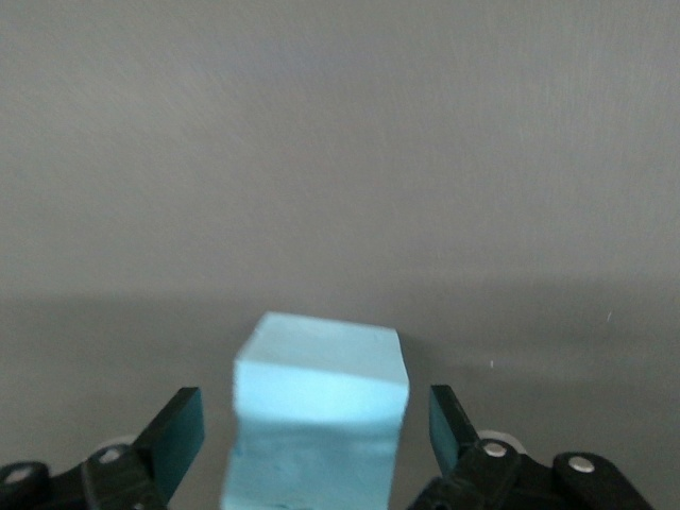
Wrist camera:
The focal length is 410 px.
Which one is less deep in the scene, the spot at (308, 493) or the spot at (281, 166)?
The spot at (308, 493).
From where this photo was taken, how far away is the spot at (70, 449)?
21.1 centimetres.
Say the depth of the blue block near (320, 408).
14.5 centimetres.
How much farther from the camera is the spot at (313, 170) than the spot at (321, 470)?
4.2 centimetres.
